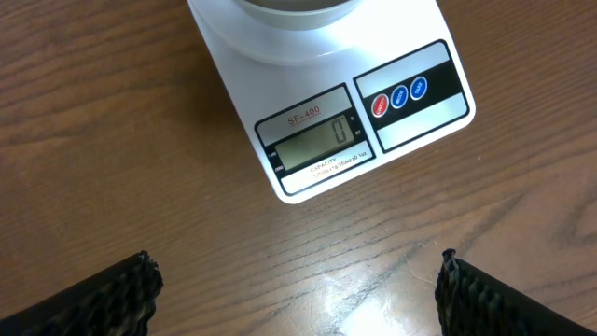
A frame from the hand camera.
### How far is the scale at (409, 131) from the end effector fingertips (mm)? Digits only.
149

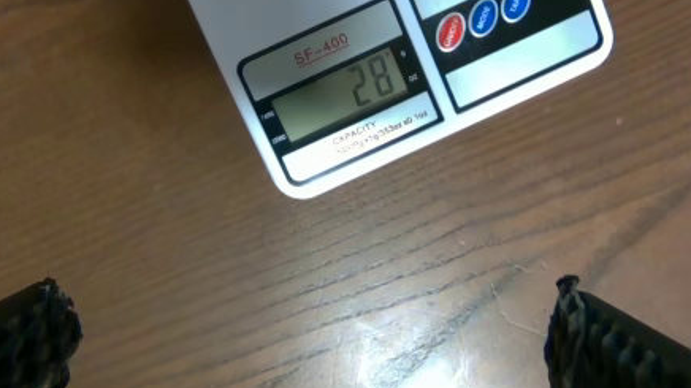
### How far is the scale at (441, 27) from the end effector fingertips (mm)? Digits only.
144

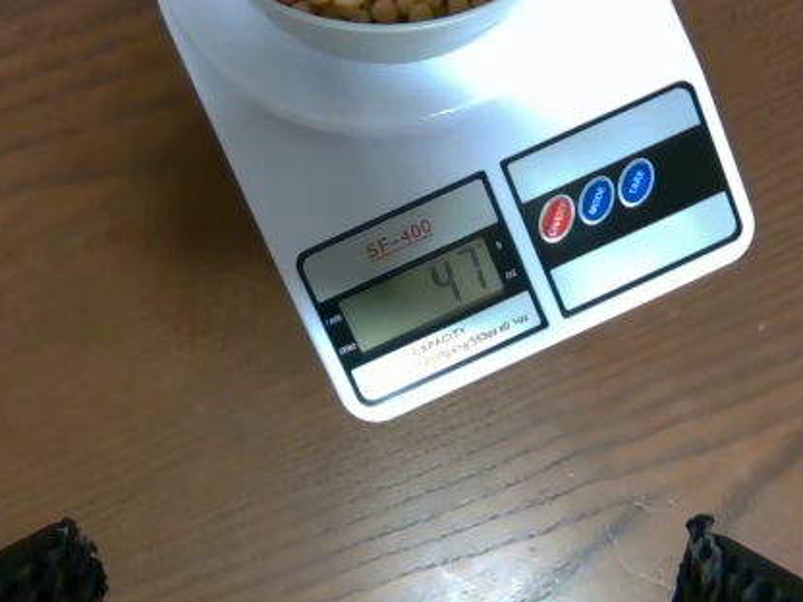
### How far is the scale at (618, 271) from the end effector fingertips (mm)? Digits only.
148

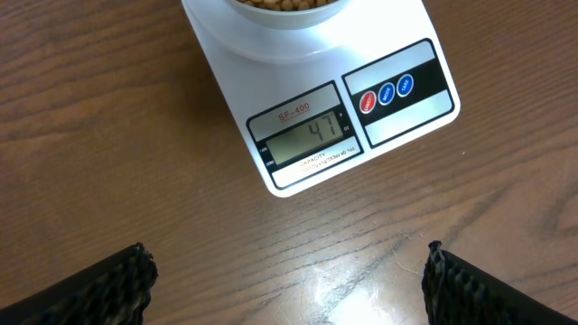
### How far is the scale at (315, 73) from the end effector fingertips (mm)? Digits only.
142

